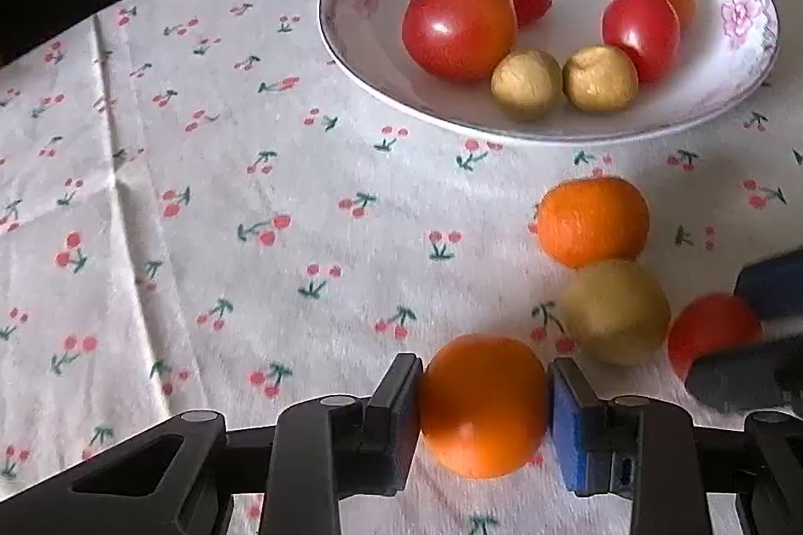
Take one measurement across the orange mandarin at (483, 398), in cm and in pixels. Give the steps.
Actual span ≈ 3.4 cm
Endpoints: (480, 480), (487, 334)
Span in the image = √((487 - 480)² + (480 - 334)²) = 146 px
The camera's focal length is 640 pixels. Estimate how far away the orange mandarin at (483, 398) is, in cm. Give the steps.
Distance = focal length × actual span / span in the image = 640 × 3.4 / 146 = 14.9 cm
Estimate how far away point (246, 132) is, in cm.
23.6
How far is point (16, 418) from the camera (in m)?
0.16
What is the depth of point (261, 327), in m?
0.18
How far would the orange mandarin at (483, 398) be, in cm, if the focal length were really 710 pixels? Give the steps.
Distance = focal length × actual span / span in the image = 710 × 3.4 / 146 = 16.5 cm
